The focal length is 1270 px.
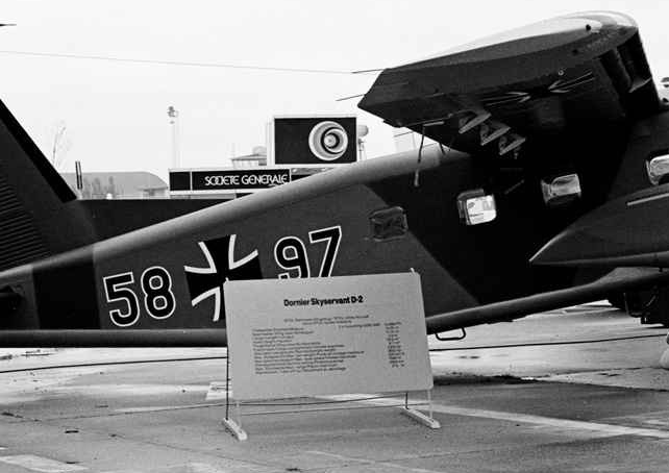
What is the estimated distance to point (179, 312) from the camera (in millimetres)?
15286

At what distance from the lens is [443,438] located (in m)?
11.6

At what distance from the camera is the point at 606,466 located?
970 centimetres

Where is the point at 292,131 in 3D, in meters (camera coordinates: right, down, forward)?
(-1.41, -3.52, 42.85)

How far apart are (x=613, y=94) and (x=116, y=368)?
10.5 m

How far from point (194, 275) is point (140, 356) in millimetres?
8411

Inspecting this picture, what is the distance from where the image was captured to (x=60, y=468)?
10.5 meters

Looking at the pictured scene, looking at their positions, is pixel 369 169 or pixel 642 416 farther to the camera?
pixel 369 169

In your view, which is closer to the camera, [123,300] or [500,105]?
[500,105]

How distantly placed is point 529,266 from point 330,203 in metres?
2.50

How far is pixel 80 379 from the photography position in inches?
735

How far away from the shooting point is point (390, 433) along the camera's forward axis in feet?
39.3

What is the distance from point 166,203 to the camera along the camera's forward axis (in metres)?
16.5

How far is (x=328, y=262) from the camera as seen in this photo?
15.2m

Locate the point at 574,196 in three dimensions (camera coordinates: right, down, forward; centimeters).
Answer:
(274, -46, 1434)

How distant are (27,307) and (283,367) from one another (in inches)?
177

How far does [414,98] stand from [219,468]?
12.3 feet

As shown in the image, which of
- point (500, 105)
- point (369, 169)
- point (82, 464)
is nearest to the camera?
point (82, 464)

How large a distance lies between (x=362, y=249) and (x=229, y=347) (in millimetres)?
3507

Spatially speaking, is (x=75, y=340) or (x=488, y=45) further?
(x=75, y=340)

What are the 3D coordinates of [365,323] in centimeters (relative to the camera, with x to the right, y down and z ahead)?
(31, 87, 1263)

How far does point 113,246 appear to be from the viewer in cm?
1549

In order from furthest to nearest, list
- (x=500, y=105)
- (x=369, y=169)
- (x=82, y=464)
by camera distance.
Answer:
(x=369, y=169), (x=500, y=105), (x=82, y=464)
